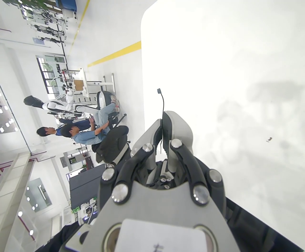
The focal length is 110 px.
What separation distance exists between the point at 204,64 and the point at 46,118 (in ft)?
22.25

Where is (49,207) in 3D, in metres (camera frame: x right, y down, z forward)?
(-4.862, 3.870, 4.554)

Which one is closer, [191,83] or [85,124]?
[191,83]

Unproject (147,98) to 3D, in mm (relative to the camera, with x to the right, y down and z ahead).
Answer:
(-68, -91, 509)

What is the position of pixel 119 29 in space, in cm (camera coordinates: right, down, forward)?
(-76.3, -157.8, 191.0)

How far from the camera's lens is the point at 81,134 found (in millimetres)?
1936

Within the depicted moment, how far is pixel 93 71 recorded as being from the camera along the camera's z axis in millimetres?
3784

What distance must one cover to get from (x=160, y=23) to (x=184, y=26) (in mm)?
111

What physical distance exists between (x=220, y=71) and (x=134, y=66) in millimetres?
1795

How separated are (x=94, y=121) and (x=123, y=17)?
201.5cm

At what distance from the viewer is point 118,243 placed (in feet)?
0.14

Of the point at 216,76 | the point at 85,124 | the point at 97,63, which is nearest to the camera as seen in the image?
the point at 216,76

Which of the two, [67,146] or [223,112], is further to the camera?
[67,146]

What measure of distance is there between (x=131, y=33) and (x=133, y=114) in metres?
1.33

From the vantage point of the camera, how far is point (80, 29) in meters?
3.83

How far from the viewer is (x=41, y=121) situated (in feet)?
14.98

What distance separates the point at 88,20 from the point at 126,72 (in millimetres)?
2599

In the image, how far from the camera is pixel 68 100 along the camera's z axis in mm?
2146

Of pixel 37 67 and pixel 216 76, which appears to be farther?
pixel 37 67

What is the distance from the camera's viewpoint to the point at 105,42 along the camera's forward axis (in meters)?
2.48

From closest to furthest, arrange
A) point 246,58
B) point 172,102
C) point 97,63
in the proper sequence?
1. point 246,58
2. point 172,102
3. point 97,63

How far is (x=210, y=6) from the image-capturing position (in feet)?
0.81

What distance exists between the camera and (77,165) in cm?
503.0
